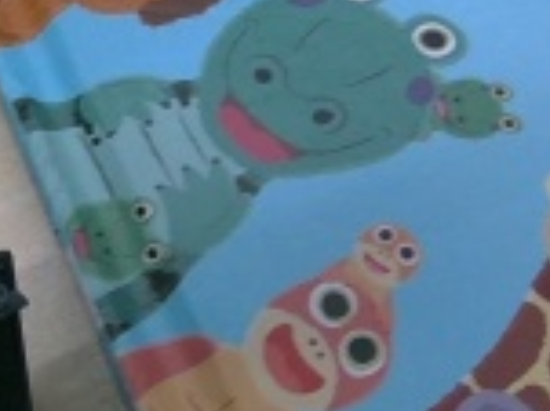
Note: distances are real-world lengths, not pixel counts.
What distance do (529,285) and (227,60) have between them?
0.168ft

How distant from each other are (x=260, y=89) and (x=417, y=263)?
3.3 centimetres

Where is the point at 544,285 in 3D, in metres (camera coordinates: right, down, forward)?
(0.035, 0.010, 0.098)

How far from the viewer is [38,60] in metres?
0.11

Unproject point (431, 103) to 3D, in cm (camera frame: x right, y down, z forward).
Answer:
(2.2, -1.4, 11.0)

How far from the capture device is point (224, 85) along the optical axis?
110 millimetres

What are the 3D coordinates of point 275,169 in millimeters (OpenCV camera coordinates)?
(0, -5, 105)

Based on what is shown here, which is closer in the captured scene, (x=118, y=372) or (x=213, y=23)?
(x=118, y=372)

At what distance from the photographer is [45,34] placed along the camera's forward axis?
0.11 meters

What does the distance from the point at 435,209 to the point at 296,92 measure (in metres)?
0.03

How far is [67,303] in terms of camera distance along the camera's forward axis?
0.345 ft

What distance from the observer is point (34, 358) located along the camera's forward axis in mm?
102

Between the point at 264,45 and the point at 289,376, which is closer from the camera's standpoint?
the point at 289,376

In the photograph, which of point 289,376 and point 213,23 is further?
point 213,23

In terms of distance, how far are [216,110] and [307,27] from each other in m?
0.02

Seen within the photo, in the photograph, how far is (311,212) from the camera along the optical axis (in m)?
0.10

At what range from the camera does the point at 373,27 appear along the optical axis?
0.379 ft

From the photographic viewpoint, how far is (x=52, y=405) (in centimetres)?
9.9

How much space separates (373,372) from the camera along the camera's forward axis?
0.306 feet

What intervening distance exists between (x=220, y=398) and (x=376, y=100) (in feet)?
0.15

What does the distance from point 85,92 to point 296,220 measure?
0.03 meters
